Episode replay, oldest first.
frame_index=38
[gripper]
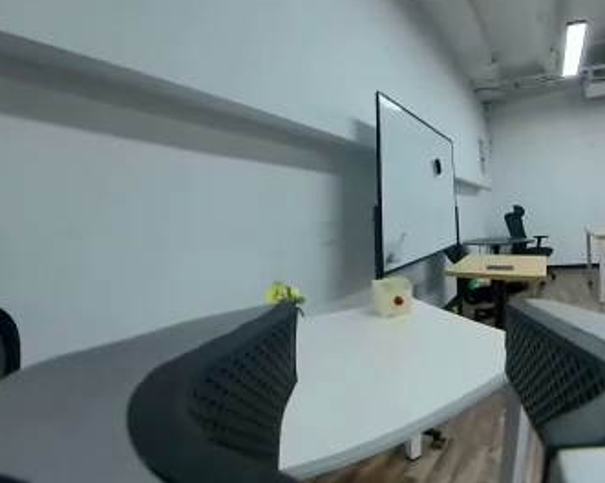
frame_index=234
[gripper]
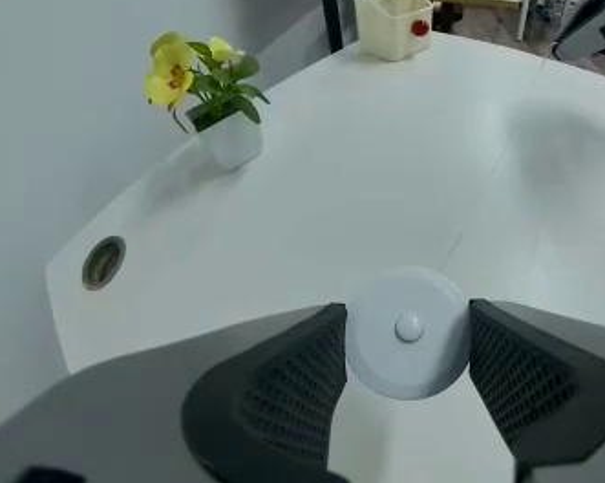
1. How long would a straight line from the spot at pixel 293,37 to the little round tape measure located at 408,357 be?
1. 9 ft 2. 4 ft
2
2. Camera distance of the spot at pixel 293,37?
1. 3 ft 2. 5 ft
1
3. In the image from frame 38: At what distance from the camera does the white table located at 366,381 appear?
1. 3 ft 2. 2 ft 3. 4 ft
2
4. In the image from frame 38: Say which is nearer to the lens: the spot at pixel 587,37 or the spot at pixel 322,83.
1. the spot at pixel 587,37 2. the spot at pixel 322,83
2
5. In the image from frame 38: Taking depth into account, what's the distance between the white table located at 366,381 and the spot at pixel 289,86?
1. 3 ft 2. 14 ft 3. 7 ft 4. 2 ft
1
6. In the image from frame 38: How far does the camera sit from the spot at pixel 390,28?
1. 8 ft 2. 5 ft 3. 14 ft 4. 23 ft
2
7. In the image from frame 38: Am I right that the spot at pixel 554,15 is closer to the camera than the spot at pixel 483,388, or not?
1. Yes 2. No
2
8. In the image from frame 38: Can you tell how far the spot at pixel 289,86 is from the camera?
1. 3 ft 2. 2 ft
1
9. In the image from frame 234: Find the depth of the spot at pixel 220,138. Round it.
1 ft
